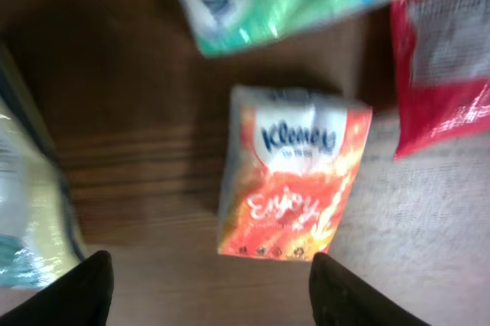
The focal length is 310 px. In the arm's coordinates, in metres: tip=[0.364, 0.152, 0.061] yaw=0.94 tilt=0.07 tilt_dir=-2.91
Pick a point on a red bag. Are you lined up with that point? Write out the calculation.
Red bag: pixel (451, 21)
Going straight down, the gripper lands at: (217, 176)
Offset right in the picture ≈ 0.078 m
Offset up in the picture ≈ 0.073 m
Picture right, in the arm's axes = (cos(yaw), sin(yaw)) = (cos(0.94), sin(0.94)) = (0.590, 0.808)
Picture up, in the arm's axes = (-sin(yaw), cos(yaw)) = (-0.808, 0.590)
Move = offset right × picture right + offset up × picture up = 0.078 × (0.590, 0.808) + 0.073 × (-0.808, 0.590) = (-0.013, 0.106) m
Goal = tip + move = (0.364, 0.152) + (-0.013, 0.106) = (0.351, 0.258) m
Length of the move = √((-0.013)² + 0.106²) = 0.107 m
Lined up (within 0.02 m)? 0.107 ≥ 0.02, so no
